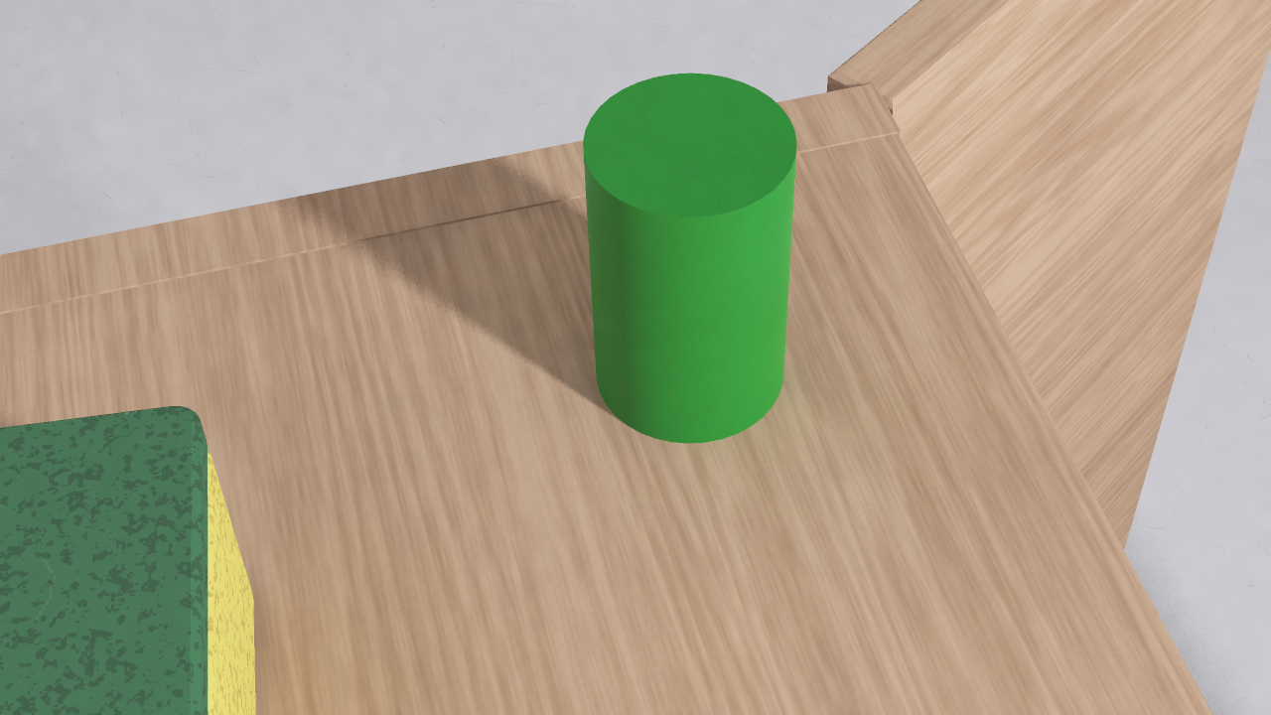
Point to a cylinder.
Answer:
[689, 253]

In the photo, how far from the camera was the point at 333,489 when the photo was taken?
273 mm

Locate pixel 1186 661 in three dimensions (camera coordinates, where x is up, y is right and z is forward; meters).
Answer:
(-0.266, 0.481, 1.660)

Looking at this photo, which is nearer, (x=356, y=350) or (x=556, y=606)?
(x=556, y=606)

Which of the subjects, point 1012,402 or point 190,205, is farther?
point 190,205

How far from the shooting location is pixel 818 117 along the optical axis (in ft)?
1.06

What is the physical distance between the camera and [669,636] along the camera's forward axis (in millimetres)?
255

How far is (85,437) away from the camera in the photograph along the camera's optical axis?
229 millimetres

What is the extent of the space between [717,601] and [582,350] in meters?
0.05

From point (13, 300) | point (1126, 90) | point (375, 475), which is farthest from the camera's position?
point (1126, 90)

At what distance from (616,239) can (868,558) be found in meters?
0.06

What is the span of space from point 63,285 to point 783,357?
0.12m

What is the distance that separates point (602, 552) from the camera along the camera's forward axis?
0.27 m

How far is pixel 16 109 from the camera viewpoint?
2.18 metres

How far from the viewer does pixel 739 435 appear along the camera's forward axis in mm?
278

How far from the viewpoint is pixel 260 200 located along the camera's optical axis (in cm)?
207.3

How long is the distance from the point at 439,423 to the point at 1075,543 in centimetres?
9.3

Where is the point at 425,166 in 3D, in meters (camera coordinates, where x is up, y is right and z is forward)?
(0.212, -0.233, 2.104)
